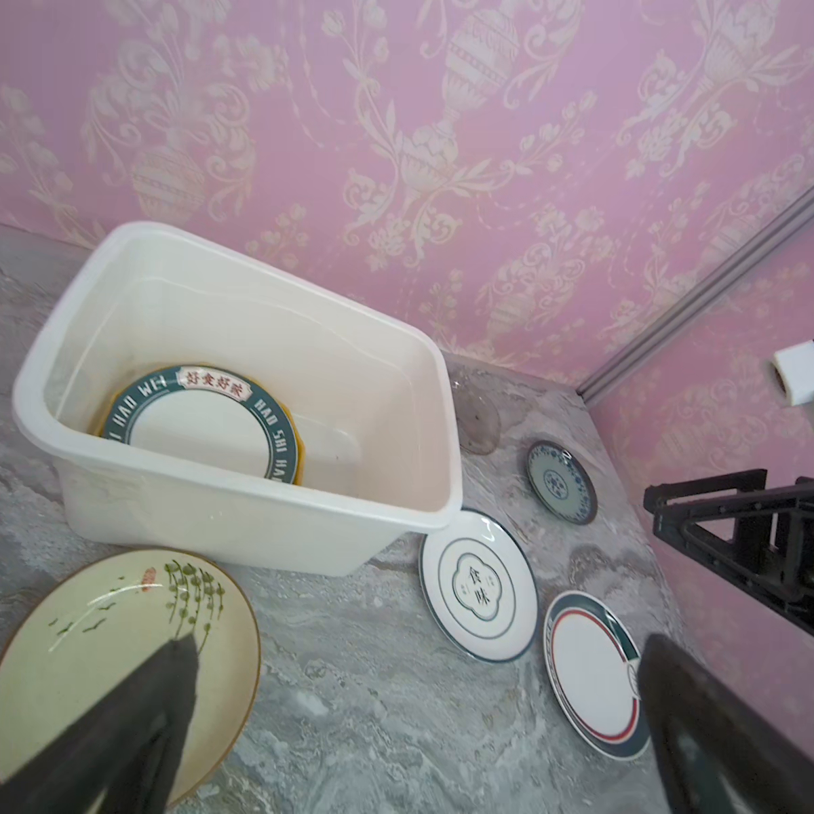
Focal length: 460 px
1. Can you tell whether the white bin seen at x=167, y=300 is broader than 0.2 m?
Yes.
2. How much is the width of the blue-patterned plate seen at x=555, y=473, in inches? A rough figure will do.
roughly 6 in
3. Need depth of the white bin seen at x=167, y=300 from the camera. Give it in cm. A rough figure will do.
It's roughly 45 cm from the lens.
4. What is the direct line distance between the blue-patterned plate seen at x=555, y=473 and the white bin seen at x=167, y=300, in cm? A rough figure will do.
Roughly 64 cm.
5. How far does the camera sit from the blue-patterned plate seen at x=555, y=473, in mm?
Roughly 804 mm from the viewpoint.
